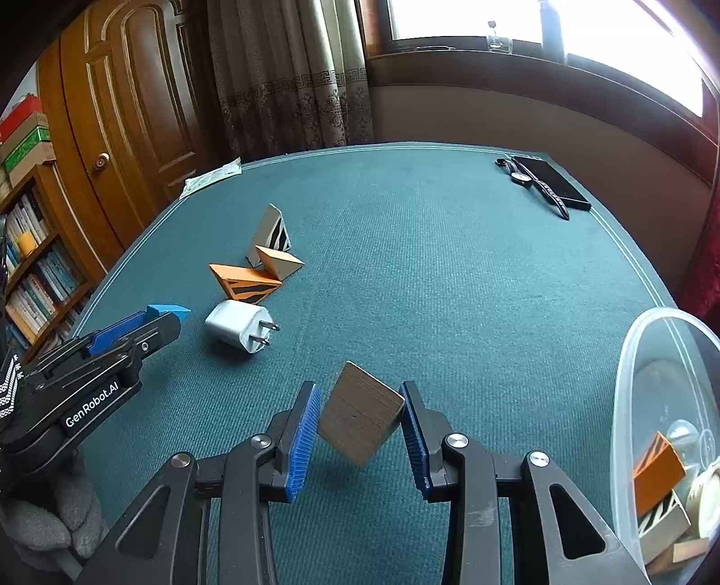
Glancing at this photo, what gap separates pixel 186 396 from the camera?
163 mm

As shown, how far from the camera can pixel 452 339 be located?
0.169 metres

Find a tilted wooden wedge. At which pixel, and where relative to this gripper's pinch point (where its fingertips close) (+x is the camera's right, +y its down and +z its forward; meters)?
(360, 414), offset (-0.001, 0.003, -0.023)

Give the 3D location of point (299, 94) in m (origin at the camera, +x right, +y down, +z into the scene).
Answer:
(-0.203, -0.720, 0.671)

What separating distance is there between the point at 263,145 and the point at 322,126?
26.2 centimetres

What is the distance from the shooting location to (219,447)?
0.454ft

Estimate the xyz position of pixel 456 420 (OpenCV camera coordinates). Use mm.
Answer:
(51, 57, 136)

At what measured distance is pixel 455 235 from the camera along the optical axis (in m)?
0.240

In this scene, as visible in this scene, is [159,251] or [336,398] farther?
[159,251]

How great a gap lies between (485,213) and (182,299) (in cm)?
32.4

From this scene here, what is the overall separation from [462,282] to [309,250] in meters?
0.140

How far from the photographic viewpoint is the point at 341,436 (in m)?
0.110

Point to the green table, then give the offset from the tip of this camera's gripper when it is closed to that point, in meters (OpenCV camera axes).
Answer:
(450, 270), offset (0.069, -0.072, 0.081)

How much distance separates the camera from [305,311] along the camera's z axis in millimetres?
201

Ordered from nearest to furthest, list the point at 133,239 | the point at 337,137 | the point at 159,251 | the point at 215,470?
the point at 215,470 → the point at 159,251 → the point at 337,137 → the point at 133,239

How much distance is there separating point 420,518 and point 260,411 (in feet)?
0.359

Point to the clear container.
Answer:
(648, 360)

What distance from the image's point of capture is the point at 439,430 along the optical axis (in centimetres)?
8.2

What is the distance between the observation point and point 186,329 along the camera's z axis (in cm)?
20.6

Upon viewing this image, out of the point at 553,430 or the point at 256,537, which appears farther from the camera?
the point at 553,430
